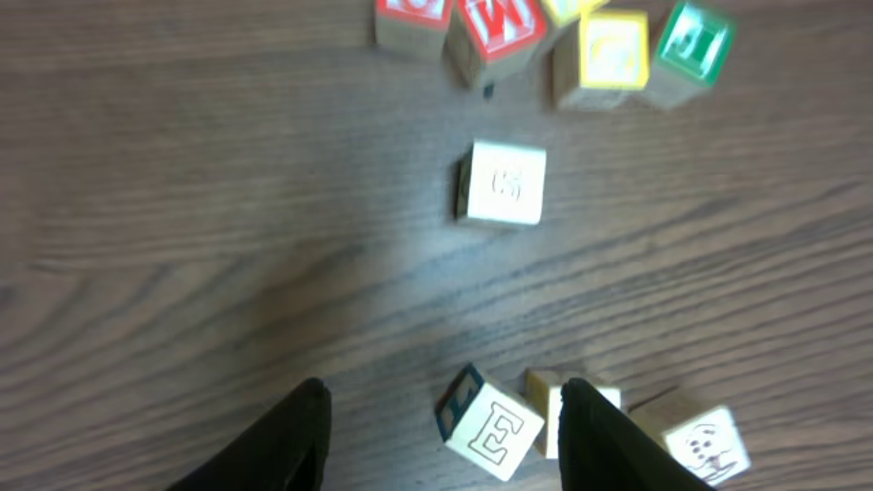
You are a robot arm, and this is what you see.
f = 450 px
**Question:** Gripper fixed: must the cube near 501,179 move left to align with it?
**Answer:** Yep

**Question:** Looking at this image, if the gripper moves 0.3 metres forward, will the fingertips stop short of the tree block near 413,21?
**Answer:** Nope

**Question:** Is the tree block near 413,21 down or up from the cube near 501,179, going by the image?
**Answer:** Up

